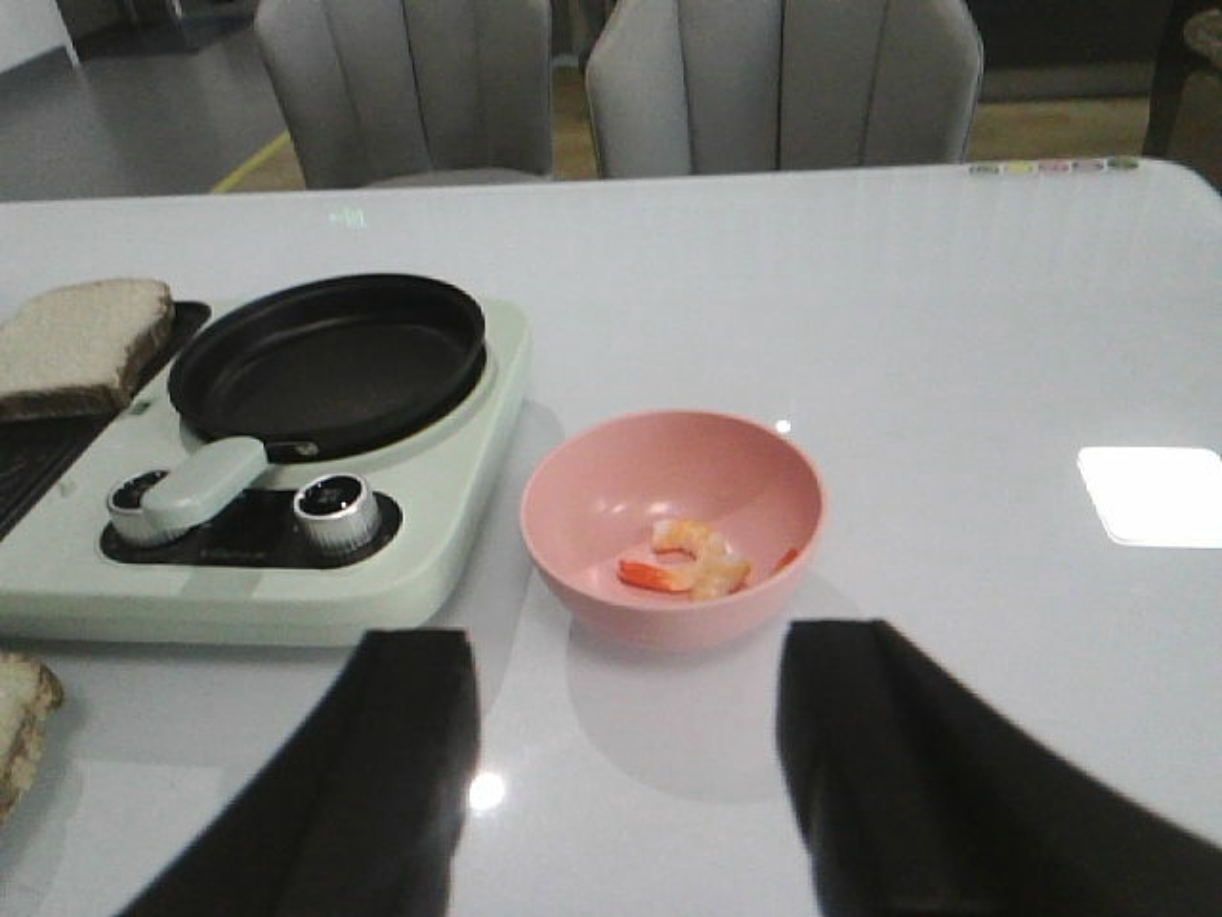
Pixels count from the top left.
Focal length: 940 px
the pink bowl located at (718, 469) physical width: 125 mm
estimated depth of the pink bowl located at (718, 469): 455 mm
